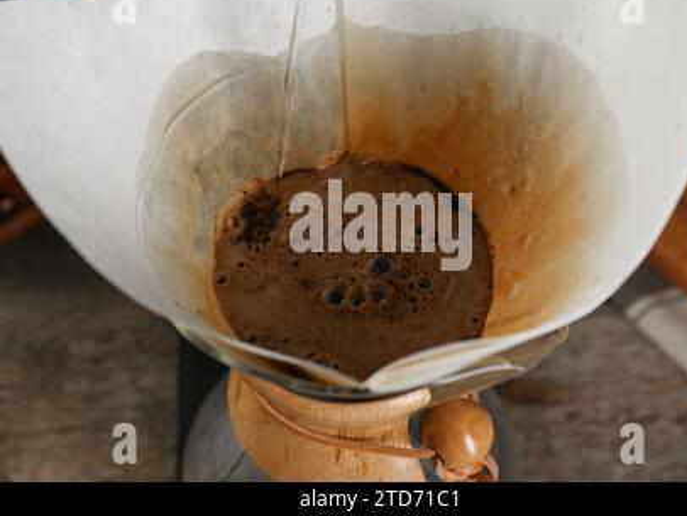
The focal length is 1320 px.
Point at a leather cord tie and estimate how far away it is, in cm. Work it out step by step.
Pixel: (390, 450)
Edges: (252, 393), (496, 479)
Apparent size = sqrt((496 - 252)^2 + (479 - 393)^2) = 259 px
Real size ≈ 9.2 cm
Distance = focal length * real size / apparent size = 1320 * 9.2 / 259 = 46.9 cm
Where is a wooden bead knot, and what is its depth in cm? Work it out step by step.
Pixel: (459, 439)
Edges: (452, 401), (466, 477)
Apparent size = sqrt((466 - 452)^2 + (477 - 401)^2) = 77 px
Real size ≈ 2.6 cm
Distance = focal length * real size / apparent size = 1320 * 2.6 / 77 = 44.6 cm
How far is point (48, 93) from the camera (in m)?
0.394
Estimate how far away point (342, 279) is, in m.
0.470
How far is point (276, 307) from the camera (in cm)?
46.4
